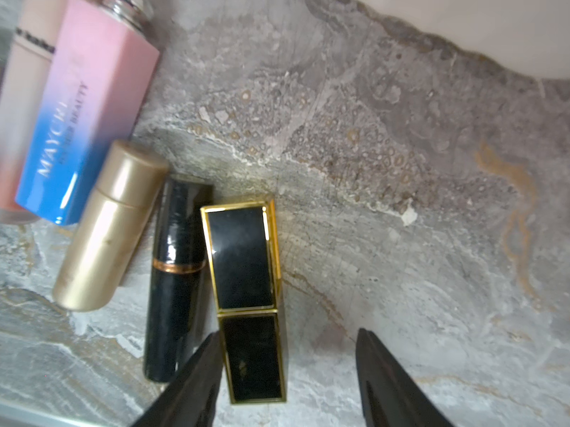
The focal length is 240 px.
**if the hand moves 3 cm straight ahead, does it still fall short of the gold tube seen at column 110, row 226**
no

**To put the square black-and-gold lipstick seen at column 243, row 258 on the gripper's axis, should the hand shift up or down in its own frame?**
up

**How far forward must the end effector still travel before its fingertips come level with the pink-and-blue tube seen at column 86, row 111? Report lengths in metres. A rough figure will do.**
approximately 0.02 m

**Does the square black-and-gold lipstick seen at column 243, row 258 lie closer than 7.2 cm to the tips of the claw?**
yes

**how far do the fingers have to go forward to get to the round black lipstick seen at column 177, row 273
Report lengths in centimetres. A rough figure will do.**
approximately 1 cm

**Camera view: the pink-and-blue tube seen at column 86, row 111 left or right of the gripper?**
left

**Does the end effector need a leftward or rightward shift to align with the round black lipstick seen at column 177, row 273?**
left

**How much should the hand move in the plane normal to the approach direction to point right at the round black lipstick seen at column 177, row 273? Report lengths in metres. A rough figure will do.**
0.04 m left, 0.03 m up

